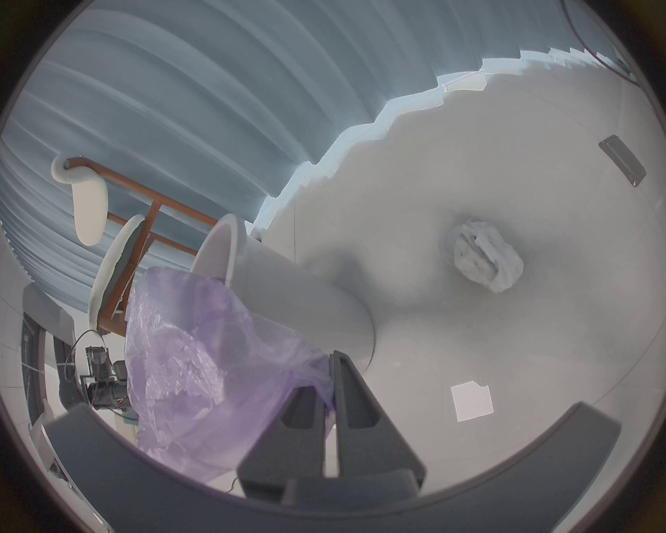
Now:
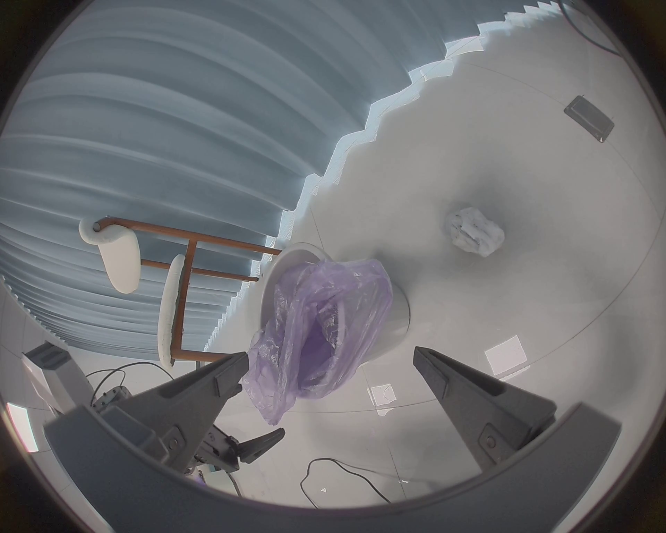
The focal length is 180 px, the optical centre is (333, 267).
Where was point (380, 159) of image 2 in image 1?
[382, 156]
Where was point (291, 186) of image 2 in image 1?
[280, 170]
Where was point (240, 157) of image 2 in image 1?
[231, 124]
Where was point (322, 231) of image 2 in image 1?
[299, 225]
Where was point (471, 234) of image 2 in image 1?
[489, 254]
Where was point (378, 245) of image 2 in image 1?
[355, 252]
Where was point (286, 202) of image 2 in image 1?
[269, 186]
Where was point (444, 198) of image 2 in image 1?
[451, 208]
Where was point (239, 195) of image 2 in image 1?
[222, 167]
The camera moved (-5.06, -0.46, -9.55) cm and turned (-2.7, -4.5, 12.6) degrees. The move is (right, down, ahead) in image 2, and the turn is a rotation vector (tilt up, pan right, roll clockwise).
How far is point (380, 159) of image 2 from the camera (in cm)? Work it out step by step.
Same point in image 1: (382, 156)
Lens distortion: too large to triangulate
Depth by eye ≈ 48.4 cm
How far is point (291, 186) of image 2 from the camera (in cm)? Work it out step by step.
Same point in image 1: (280, 170)
Lens distortion: too large to triangulate
Depth by eye ≈ 68.2 cm
